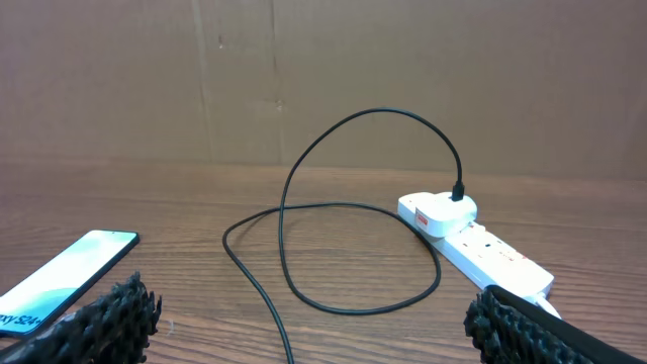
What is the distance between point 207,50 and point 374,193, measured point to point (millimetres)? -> That's roughly 392 millimetres.
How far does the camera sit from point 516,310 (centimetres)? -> The depth is 7.8 centimetres.
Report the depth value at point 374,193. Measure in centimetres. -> The camera is 53.7 centimetres from point 374,193.
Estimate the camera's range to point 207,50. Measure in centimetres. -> I'd estimate 58.9 centimetres.
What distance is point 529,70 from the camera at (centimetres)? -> It's 52.8 centimetres away.
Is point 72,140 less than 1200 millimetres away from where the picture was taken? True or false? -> true
